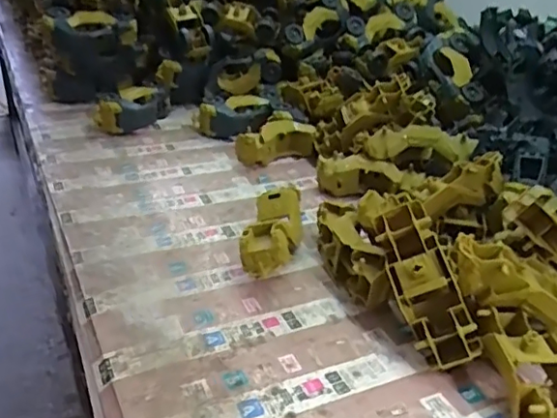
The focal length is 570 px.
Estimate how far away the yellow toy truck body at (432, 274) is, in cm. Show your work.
Edge pixels: (383, 196), (458, 366)
Actual span ~ 18.2 cm
Span in pixels = sqrt((458 - 383)**2 + (366 - 196)**2) = 186 px
Distance = focal length * actual span / span in pixels = 570 * 18.2 / 186 = 55.8 cm
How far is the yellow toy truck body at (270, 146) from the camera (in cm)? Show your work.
Edge pixels: (234, 149), (316, 132)
Actual span ~ 13.8 cm
Span in pixels = sqrt((316 - 234)**2 + (149 - 132)**2) = 84 px
Distance = focal length * actual span / span in pixels = 570 * 13.8 / 84 = 93.6 cm
